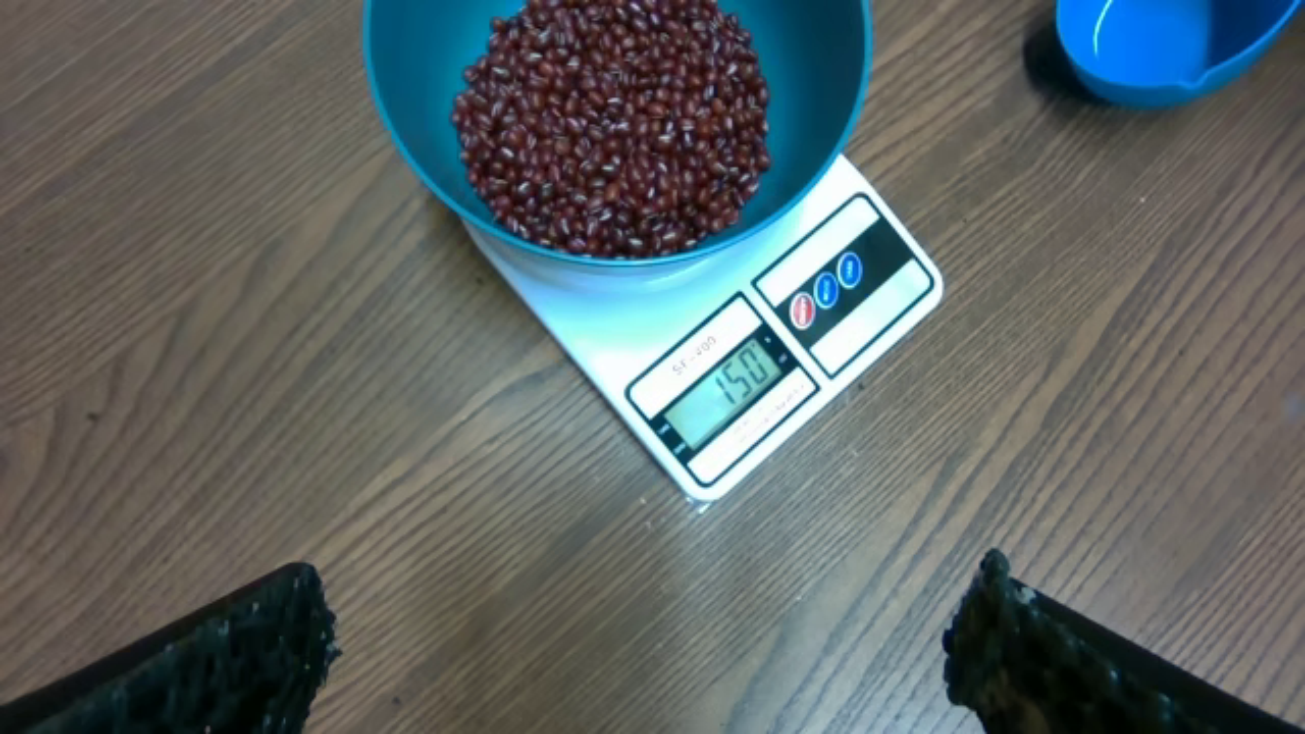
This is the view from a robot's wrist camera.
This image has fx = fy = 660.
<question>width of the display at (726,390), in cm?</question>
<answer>2.1</answer>
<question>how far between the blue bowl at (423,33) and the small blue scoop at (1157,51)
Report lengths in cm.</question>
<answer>34.2</answer>
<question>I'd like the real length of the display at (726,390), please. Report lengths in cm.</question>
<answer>5.1</answer>
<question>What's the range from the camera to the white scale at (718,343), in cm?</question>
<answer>28.5</answer>
